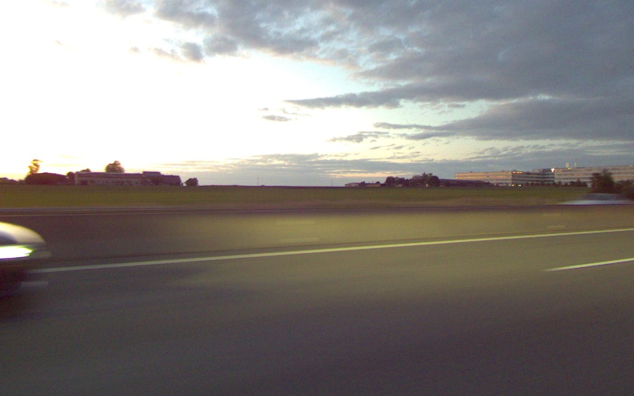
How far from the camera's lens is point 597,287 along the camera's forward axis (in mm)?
7282

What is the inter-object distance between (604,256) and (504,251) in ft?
6.76

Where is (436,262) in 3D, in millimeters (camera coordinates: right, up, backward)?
(2275, -1184, -8923)

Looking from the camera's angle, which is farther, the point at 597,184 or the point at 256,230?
the point at 597,184

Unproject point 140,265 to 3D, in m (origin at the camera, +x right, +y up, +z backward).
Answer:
(-3.09, -1.13, -7.79)

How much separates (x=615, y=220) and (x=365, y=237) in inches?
504

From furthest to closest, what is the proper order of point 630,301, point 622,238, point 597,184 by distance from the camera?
1. point 597,184
2. point 622,238
3. point 630,301

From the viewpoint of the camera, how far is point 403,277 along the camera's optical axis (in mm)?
7523

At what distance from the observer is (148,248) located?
8825 millimetres

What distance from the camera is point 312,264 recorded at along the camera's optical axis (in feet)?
27.7

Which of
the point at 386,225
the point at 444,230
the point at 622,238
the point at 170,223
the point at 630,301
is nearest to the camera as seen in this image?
the point at 630,301

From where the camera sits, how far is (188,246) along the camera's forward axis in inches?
363

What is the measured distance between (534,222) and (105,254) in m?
13.8

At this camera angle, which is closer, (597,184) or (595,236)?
(595,236)

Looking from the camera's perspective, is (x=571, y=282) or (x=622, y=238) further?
(x=622, y=238)

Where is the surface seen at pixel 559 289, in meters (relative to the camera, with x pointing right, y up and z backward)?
(3.54, -1.29, -6.97)

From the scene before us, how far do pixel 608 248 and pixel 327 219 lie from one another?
7.19m

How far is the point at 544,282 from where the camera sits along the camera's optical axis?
7.47 meters

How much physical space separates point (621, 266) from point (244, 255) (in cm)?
735

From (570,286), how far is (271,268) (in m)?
4.71

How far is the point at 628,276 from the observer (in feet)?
26.9

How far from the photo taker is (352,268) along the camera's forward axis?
321 inches

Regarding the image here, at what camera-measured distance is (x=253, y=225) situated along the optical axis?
10.3 meters
